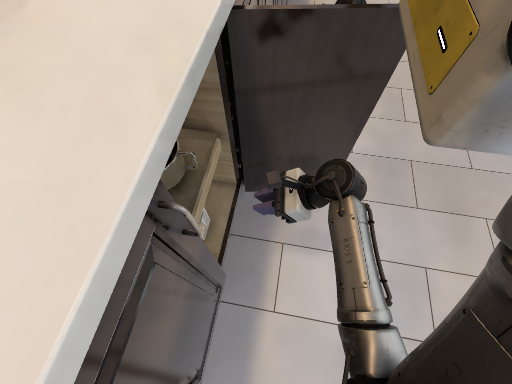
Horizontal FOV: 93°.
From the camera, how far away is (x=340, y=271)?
37.4cm

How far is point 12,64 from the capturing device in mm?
310

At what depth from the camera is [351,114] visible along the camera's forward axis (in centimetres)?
72.8

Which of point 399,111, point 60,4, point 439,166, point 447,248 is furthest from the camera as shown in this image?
point 399,111

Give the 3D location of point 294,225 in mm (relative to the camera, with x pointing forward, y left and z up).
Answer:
(1167, -183, -159)

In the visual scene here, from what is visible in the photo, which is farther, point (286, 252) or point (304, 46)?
point (286, 252)

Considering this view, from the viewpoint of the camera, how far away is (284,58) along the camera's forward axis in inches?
22.59

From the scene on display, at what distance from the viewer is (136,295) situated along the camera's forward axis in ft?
1.052

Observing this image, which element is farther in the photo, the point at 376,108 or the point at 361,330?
the point at 376,108

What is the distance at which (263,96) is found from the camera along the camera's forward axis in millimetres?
671

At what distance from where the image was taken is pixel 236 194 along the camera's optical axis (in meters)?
1.108

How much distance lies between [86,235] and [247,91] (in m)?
0.559

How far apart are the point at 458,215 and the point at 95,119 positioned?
148.0 centimetres

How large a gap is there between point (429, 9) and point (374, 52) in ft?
0.963

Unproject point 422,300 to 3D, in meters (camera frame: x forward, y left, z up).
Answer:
(1.009, -0.684, -0.446)

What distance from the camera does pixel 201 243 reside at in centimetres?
56.1

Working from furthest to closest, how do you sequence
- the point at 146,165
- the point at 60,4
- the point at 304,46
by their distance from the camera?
1. the point at 304,46
2. the point at 60,4
3. the point at 146,165

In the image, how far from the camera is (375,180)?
1277 mm

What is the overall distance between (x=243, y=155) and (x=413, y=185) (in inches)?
36.61

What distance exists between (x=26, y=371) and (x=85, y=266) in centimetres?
6.9

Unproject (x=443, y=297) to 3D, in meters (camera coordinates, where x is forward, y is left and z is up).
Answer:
(1.013, -0.774, -0.435)

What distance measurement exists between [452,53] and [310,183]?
0.253m

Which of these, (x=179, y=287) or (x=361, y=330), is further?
(x=179, y=287)
